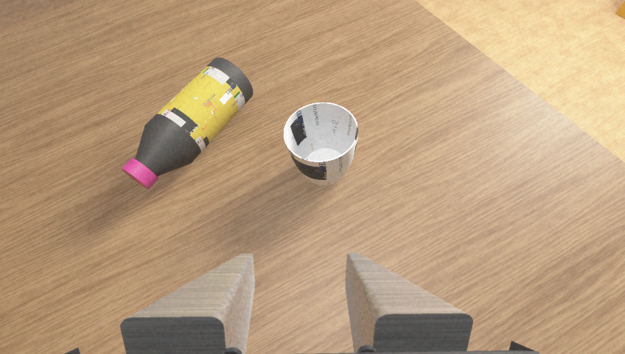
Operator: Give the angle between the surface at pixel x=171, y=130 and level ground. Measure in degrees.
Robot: 30
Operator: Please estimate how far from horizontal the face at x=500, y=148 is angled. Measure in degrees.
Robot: 0
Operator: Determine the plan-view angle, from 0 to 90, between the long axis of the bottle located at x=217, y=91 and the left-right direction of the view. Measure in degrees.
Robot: 58
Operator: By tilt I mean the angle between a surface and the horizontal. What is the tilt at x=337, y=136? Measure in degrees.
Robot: 77
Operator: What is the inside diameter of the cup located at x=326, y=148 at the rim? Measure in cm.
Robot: 6.1
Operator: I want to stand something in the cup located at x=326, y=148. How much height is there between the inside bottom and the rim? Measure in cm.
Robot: 5.5
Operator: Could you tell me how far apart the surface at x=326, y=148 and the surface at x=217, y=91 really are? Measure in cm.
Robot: 12.1
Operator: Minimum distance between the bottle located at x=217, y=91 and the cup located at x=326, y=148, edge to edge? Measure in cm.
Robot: 8.0
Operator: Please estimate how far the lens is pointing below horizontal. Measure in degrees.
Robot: 59
